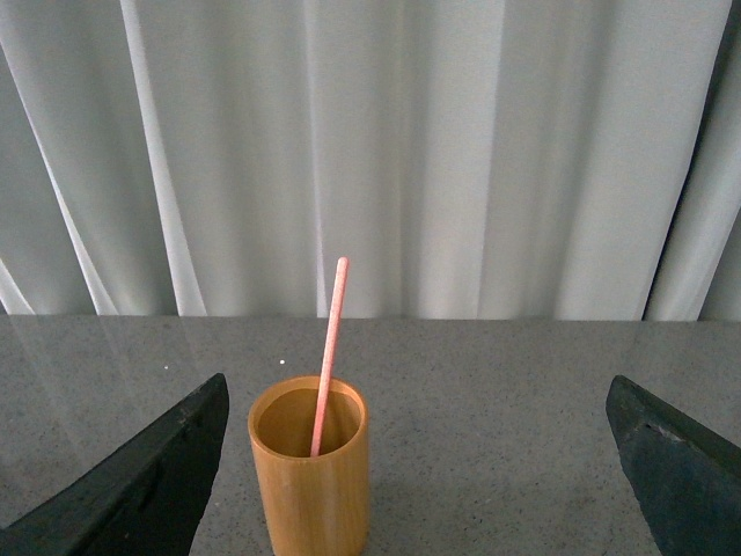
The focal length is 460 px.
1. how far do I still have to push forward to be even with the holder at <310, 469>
110 mm
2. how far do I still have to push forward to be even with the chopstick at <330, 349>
191 mm
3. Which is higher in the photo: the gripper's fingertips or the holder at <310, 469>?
the gripper's fingertips
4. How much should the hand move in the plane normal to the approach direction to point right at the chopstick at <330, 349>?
left by 38 mm, down by 139 mm
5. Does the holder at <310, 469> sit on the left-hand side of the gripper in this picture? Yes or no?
yes
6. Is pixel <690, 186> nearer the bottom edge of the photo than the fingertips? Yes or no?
no
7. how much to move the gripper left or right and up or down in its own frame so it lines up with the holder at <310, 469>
left by 45 mm, down by 169 mm
